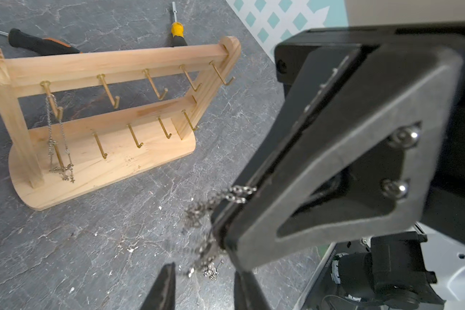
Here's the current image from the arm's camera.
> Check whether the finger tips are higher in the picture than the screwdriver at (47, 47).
No
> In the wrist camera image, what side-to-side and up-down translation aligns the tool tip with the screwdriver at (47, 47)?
Left: 228 millimetres / up: 48 millimetres
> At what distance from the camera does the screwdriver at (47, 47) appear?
~349 millimetres
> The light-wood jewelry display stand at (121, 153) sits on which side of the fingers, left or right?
Left
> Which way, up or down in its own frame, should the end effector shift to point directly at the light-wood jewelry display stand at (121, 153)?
Down
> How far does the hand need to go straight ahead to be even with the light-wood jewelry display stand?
~241 millimetres
